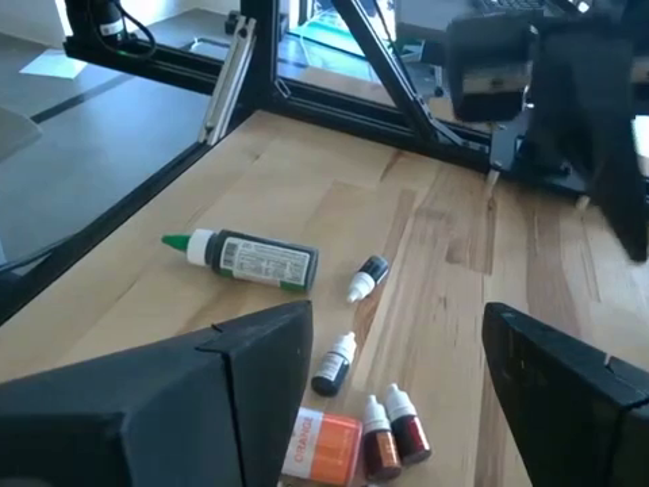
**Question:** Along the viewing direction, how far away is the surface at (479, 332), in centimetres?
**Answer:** 33.2

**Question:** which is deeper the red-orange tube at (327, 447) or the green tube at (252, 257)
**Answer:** green tube

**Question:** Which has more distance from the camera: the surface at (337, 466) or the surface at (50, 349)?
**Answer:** surface at (50, 349)

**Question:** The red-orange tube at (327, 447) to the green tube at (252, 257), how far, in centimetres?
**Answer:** 14.9

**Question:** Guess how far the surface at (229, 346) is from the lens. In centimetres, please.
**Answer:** 6.8

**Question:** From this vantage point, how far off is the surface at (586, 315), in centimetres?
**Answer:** 35.5

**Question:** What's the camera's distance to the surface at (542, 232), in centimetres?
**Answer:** 43.7

